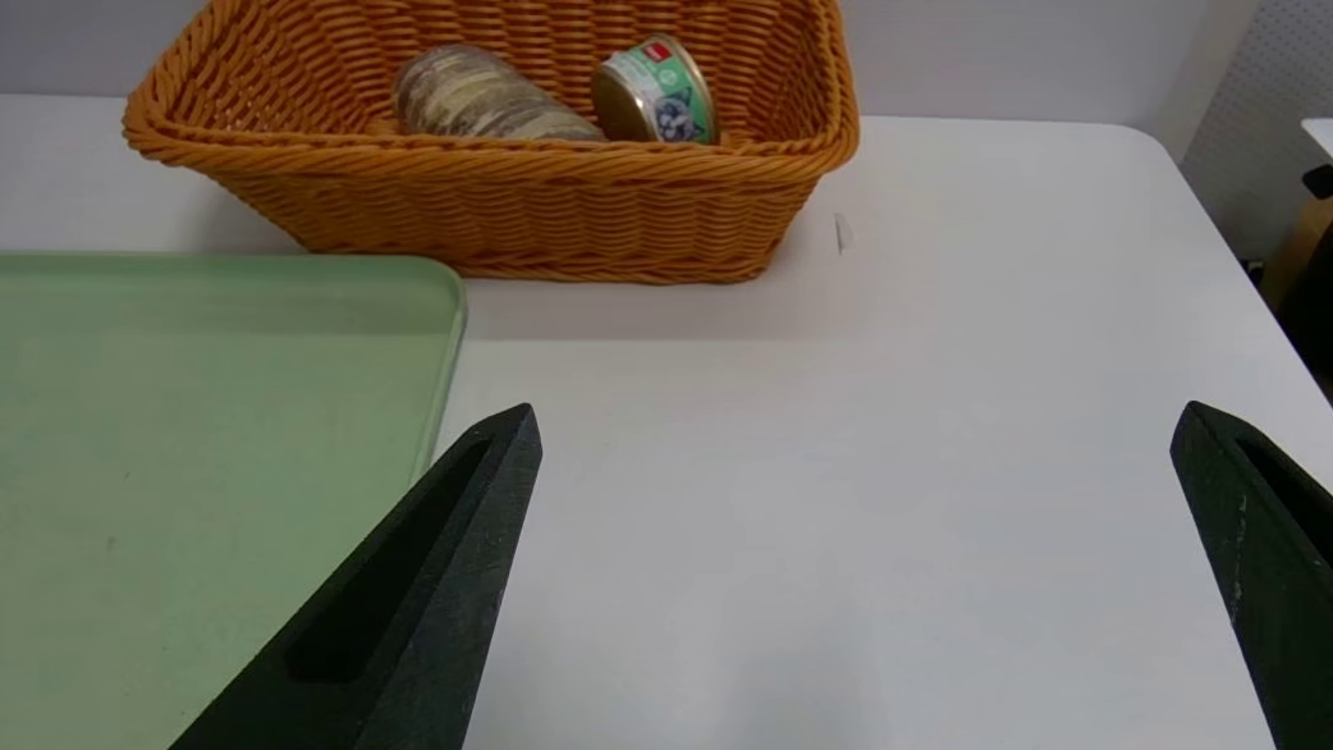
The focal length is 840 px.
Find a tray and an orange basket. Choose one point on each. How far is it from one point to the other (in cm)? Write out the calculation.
Tray: pixel (204, 392), depth ≈ 34.6 cm
Orange basket: pixel (260, 106), depth ≈ 39.2 cm
Difference across the image ≈ 14.0 cm
Depth difference = 39.2 - 34.6 = 4.6 cm
Total distance = sqrt(difference across the image^2 + depth difference^2) = sqrt(14.0^2 + 4.6^2) = 14.7 cm
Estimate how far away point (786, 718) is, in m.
0.276
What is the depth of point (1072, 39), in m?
0.505
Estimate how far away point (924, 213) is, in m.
0.471
